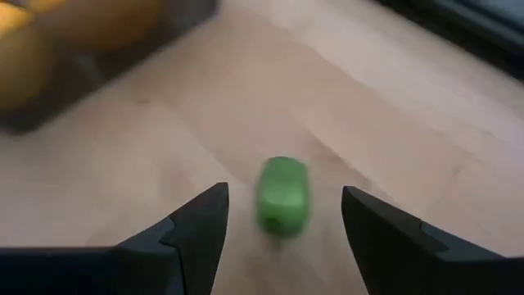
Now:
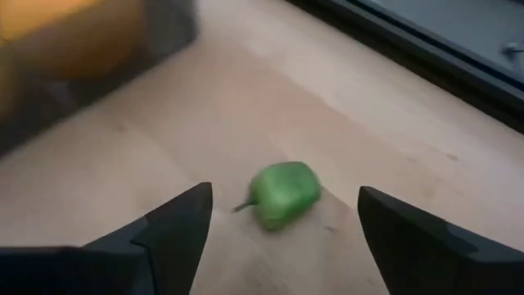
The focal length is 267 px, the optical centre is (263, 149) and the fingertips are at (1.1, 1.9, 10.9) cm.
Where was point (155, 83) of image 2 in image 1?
[178, 56]
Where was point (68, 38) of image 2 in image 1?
[93, 10]
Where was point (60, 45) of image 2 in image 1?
[86, 17]
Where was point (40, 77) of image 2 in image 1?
[69, 50]
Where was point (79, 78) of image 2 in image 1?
[105, 50]
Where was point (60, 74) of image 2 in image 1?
[87, 47]
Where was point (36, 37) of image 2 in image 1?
[63, 9]
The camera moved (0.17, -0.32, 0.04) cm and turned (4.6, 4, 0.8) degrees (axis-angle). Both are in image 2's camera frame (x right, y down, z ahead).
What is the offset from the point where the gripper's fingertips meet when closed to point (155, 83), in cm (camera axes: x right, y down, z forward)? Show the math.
Match in image 1: (178, 56)
Lens distortion: small
Without the rotation = (178, 56) rotated by (-4.6, -4, -0.8) degrees = (158, 79)
Disparity in y = 79 − 83 = -4 px, too small to triangulate
Estimated depth ≈ 18.2 cm
Right of the camera = (x − centre x) × depth / focal length = (155 − 263) × 18.2 / 267 = -7.4 cm
Down from the camera = (y − centre y) × depth / focal length = (83 − 149) × 18.2 / 267 = -4.5 cm
From the fingertips = (right, down, depth) − fingertips = (-7.4, -4.5, 18.2) − (1.1, 1.9, 10.9) = (-8.5, -6.4, 7.3) cm
If I closed now, would that point be between the fingertips? no
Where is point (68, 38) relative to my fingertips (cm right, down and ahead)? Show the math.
Match in image 1: (93, 10)
Lens distortion: small
Without the rotation = (93, 10) rotated by (-4.6, -4, -0.8) degrees = (71, 33)
Disparity in y = 33 − 38 = -5 px, too small to triangulate
Estimated depth ≈ 14.2 cm
Right of the camera ≈ -10.5 cm
Down from the camera ≈ -6.0 cm
From the fingertips = (right, down, depth) − fingertips = (-10.5, -6.0, 14.2) − (1.1, 1.9, 10.9) = (-11.6, -7.9, 3.3) cm
If I closed now, would that point be between the fingertips? no
